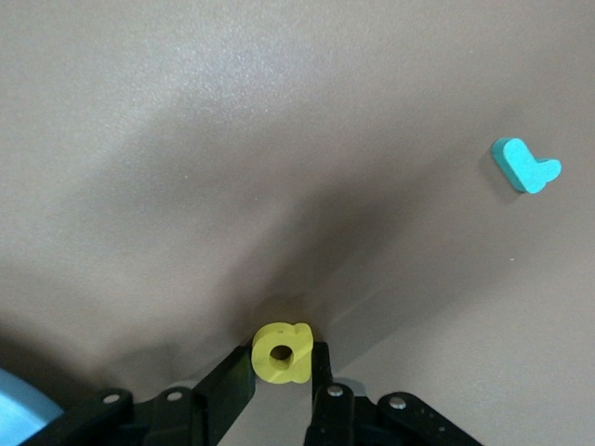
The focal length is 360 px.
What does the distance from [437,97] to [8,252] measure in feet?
0.553

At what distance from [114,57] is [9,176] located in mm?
56

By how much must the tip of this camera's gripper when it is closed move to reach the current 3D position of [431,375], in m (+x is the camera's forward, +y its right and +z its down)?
(0.001, 0.071, 0.007)

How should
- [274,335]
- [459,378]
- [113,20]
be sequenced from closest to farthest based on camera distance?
[113,20] < [274,335] < [459,378]

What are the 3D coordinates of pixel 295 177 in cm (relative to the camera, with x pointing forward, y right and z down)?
(13.6, -0.2, -1.9)

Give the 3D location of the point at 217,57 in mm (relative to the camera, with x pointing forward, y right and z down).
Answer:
(123, -29, -58)

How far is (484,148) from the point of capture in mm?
142

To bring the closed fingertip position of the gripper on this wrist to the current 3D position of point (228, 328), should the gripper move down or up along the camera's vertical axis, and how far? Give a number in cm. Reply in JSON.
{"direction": "up", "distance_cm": 2.1}

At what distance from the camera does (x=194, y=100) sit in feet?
0.412

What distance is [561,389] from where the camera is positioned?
0.580 ft

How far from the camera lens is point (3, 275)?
0.132 m

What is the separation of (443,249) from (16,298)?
0.169 metres

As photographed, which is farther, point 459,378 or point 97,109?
point 459,378

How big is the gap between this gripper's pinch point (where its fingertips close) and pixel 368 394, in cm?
4.4

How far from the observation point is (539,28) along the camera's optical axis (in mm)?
133

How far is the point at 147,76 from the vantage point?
122 mm

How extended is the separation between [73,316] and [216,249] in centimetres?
6.1

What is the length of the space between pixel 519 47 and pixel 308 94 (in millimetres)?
82

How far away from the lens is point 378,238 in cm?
14.6

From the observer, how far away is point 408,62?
13.1 centimetres

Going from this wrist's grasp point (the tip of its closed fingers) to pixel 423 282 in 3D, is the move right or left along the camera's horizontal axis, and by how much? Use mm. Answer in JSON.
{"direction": "right", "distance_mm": 63}

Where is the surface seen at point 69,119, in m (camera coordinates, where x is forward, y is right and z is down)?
(0.122, -0.079, -0.037)

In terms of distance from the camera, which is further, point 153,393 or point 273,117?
point 153,393

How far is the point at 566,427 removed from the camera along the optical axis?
0.183 metres

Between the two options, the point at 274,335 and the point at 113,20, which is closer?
the point at 113,20

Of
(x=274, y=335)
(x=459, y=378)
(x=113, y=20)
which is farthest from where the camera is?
(x=459, y=378)

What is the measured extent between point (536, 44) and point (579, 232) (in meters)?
0.082
